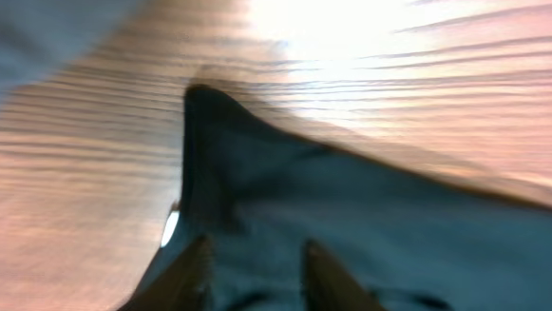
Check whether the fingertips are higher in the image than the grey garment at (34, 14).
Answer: No.
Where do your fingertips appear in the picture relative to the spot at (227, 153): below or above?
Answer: Below.
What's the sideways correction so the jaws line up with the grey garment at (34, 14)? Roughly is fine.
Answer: Left 11 centimeters.
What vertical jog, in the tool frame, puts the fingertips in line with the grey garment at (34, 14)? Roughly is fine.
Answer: Up 6 centimeters.
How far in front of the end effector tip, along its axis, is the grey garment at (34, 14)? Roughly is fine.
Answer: 9 centimeters.
